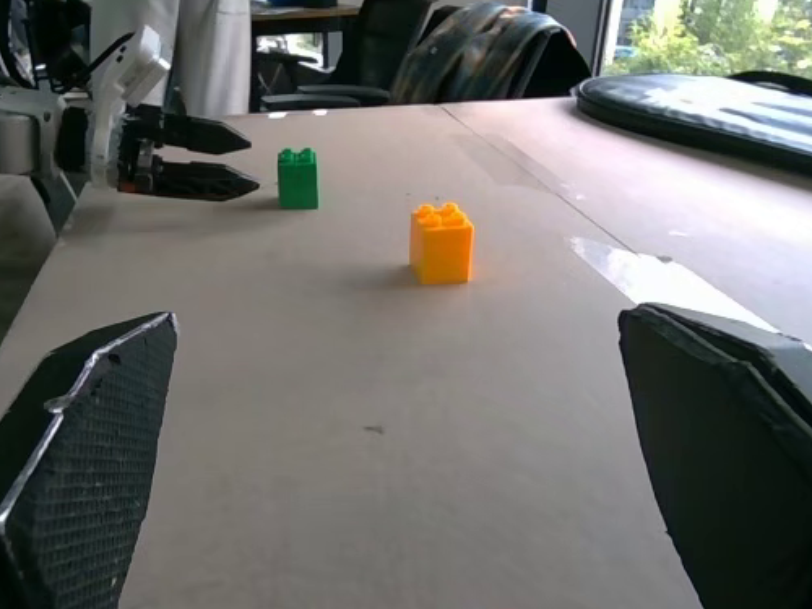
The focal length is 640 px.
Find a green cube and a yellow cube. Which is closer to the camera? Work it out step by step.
Green cube: pixel (296, 168), depth ≈ 48.7 cm
Yellow cube: pixel (440, 229), depth ≈ 37.3 cm
Compare the depths: 37.3 < 48.7
Closer to the camera: yellow cube
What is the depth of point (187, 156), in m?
0.614
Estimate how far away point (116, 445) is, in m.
0.078
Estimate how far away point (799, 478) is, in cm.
6.2
